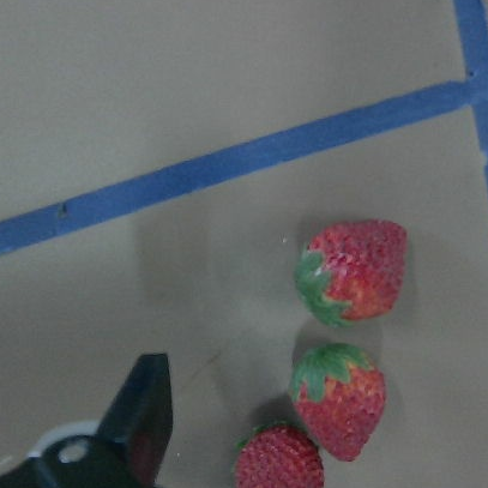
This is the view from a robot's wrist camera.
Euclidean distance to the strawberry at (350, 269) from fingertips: 0.028 m
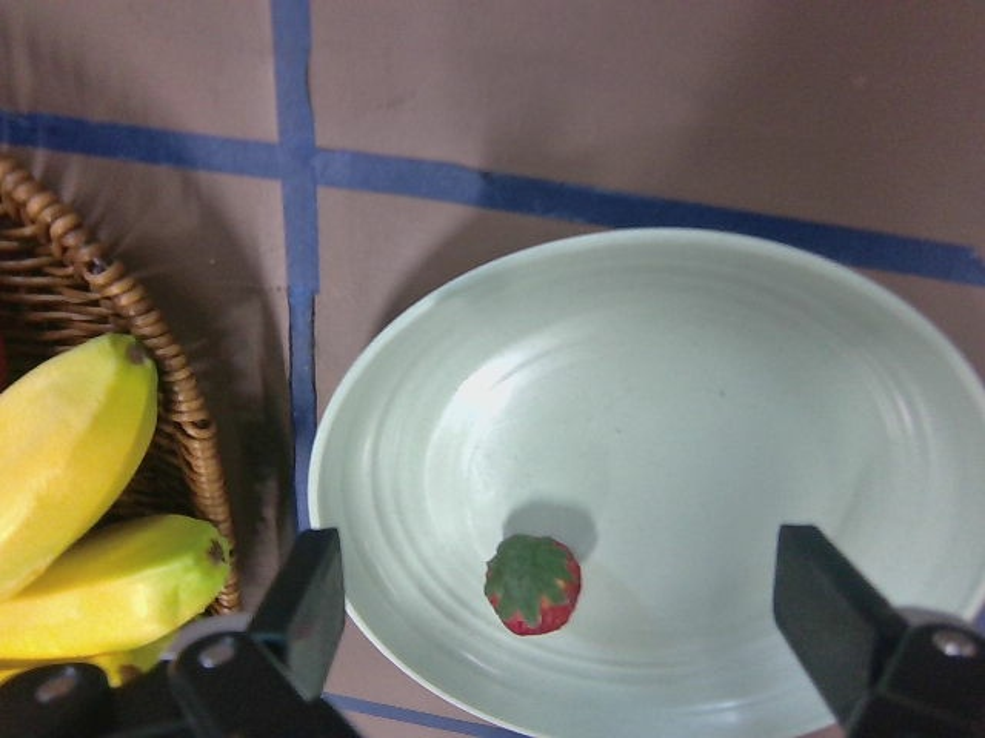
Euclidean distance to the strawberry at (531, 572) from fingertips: 0.068 m
